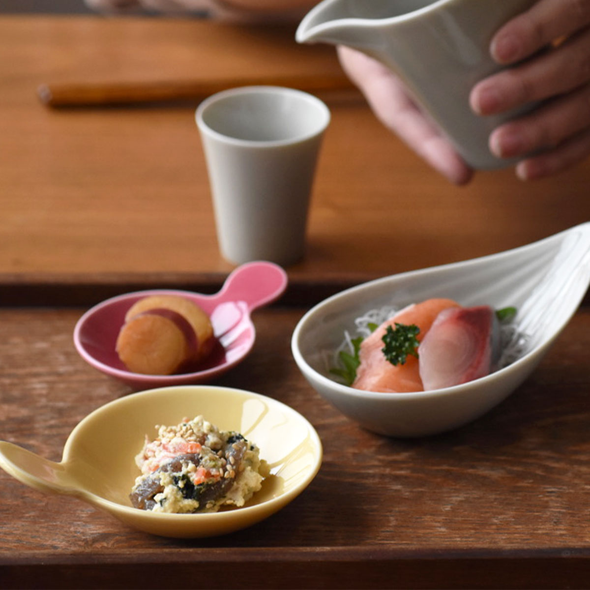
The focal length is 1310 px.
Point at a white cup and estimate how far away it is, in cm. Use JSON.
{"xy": [260, 169], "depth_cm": 56.8}
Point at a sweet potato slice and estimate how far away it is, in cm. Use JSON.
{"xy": [152, 345], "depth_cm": 50.4}
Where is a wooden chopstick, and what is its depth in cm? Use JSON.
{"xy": [174, 90], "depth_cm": 72.6}
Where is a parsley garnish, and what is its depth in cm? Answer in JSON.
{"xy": [400, 342], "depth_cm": 48.6}
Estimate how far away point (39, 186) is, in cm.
64.2
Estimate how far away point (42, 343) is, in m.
0.54
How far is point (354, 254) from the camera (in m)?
0.60
